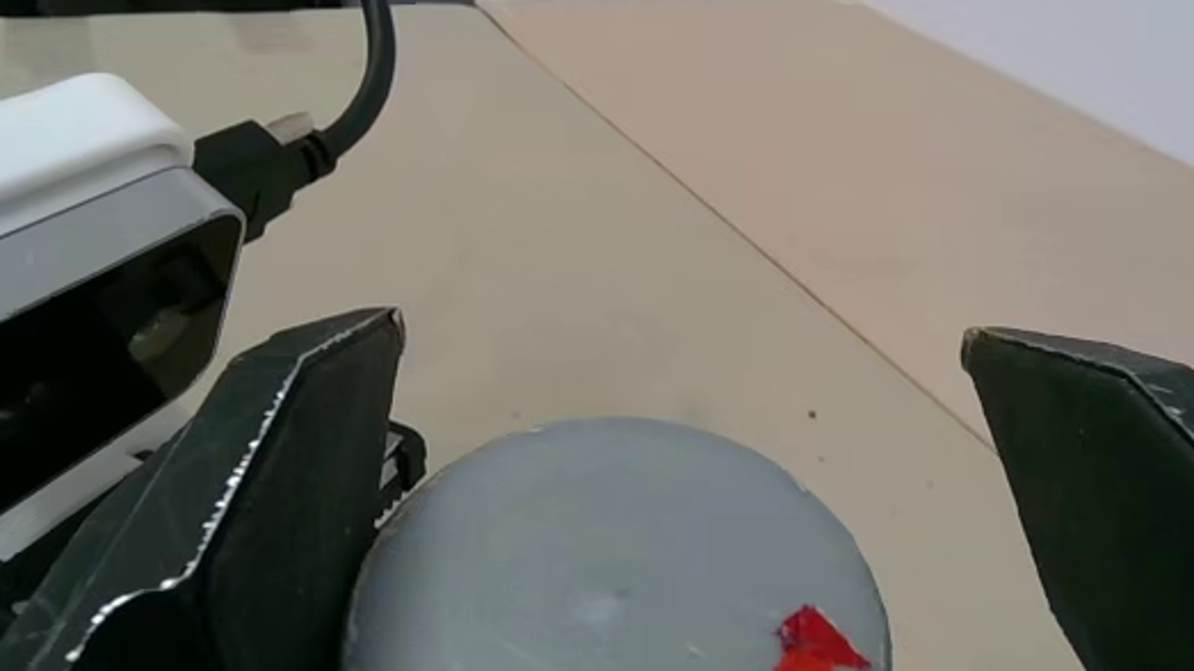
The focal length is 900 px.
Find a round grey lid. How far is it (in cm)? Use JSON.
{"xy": [592, 569], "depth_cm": 7.2}
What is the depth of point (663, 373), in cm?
34.7
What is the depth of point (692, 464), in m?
0.085
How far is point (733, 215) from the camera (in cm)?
46.8
